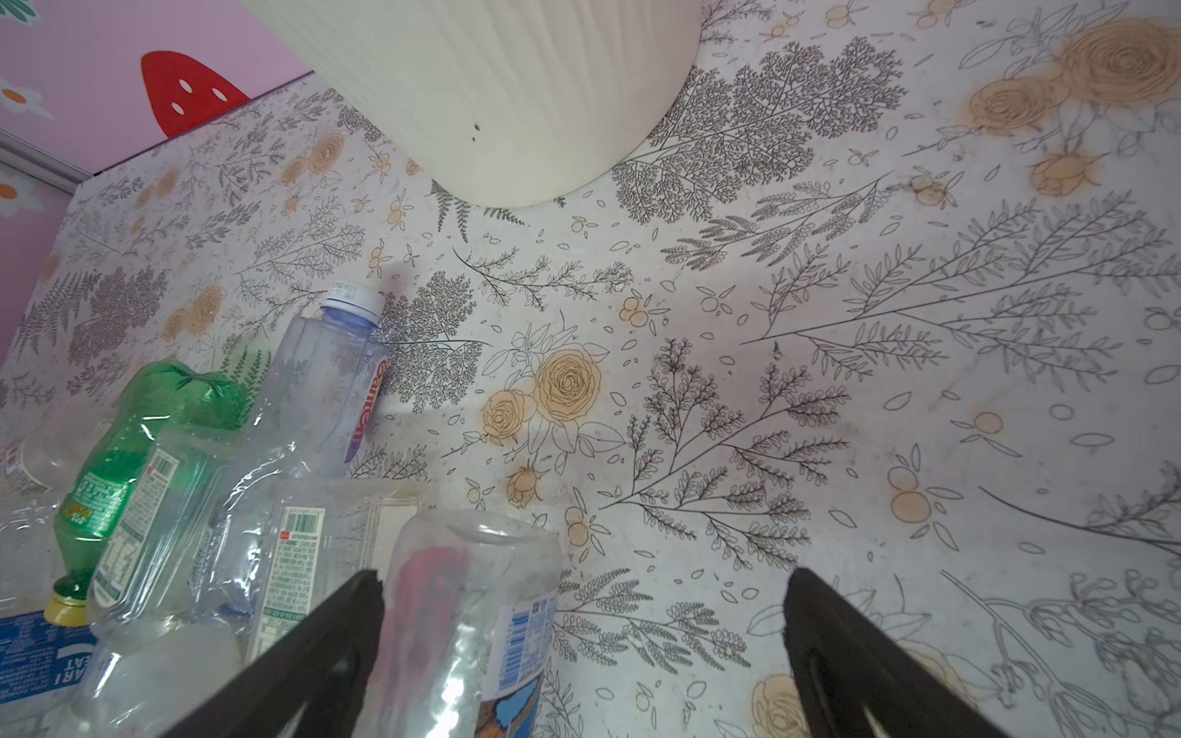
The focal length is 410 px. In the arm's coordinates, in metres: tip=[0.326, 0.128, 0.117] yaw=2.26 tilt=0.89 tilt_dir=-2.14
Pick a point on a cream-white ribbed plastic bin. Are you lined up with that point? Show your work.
Cream-white ribbed plastic bin: at (518, 93)
Where the gripper would land if lowered straight down: (661, 562)
Offset right in the image ≈ -0.038 m
Offset up in the image ≈ 0.192 m
Image right, in the arm's axes = (cos(yaw), sin(yaw)) = (cos(2.26), sin(2.26)) = (-0.636, 0.772)
Image up, in the arm's axes = (-sin(yaw), cos(yaw)) = (-0.772, -0.636)
Move = offset right × image right + offset up × image up = -0.038 × (-0.636, 0.772) + 0.192 × (-0.772, -0.636) = (-0.124, -0.151) m
New position = tip + move = (0.326, 0.128) + (-0.124, -0.151) = (0.202, -0.023) m
Distance to move = √((-0.124)² + (-0.151)²) = 0.195 m
Lined up (within 0.02 m)? 0.195 ≥ 0.02, so no
